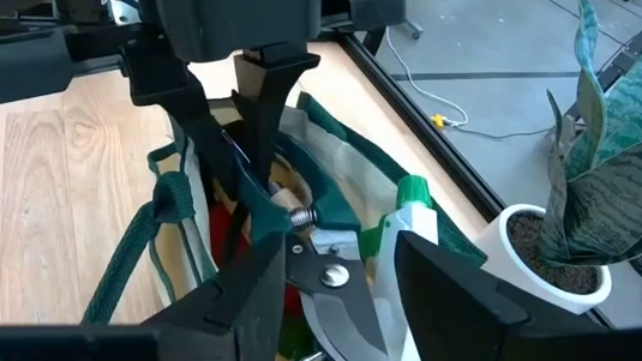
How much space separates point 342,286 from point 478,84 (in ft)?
9.021

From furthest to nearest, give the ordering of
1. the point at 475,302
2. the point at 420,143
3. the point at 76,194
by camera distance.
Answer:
the point at 420,143, the point at 76,194, the point at 475,302

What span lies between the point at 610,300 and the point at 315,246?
1.983 metres

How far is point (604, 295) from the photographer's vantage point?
0.302m

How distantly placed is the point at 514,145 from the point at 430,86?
1.941 ft

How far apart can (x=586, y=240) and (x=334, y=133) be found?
0.194 meters

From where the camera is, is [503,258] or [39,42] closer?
[39,42]

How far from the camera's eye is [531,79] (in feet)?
9.455

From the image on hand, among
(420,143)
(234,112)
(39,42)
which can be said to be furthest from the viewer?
(420,143)

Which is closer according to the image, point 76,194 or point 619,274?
point 76,194

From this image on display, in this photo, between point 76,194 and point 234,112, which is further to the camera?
point 76,194

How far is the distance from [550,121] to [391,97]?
2.409m

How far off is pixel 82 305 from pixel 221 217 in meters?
0.147

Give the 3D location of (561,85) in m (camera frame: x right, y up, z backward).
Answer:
(1.765, 0.699, -2.950)

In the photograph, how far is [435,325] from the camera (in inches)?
3.24

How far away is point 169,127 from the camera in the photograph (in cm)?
39.3

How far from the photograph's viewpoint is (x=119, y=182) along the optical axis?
331 millimetres

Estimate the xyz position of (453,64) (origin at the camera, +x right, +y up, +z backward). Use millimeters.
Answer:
(888, 787, -2681)

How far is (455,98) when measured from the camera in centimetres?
240.0

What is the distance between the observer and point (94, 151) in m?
0.346

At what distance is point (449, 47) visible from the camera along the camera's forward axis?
2866mm

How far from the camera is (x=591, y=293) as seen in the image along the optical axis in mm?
306

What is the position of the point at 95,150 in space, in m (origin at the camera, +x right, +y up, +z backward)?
(-0.209, 0.028, -0.347)
